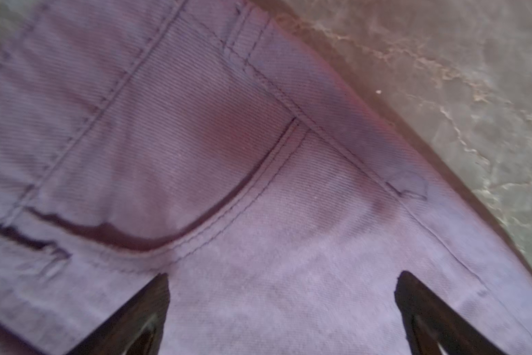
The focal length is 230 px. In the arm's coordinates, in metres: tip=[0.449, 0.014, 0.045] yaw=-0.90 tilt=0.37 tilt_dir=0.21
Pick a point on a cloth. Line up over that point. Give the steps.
Cloth: pixel (166, 141)
Going straight down, the gripper lands at: (275, 249)
Error right in the image ≈ -0.050 m
Error up in the image ≈ 0.055 m
Image right, in the arm's axes = (cos(yaw), sin(yaw)) = (cos(-0.90), sin(-0.90)) = (0.622, -0.783)
Image up, in the arm's axes = (-sin(yaw), cos(yaw)) = (0.783, 0.622)
Move = error right · image right + error up · image up = -0.050 · (0.622, -0.783) + 0.055 · (0.783, 0.622) = (0.012, 0.073) m
Goal = tip + move = (0.449, 0.014) + (0.012, 0.073) = (0.461, 0.087) m
Distance to move = √(0.012² + 0.073²) = 0.074 m
Already lined up (within 0.02 m)? 0.074 ≥ 0.02, so no
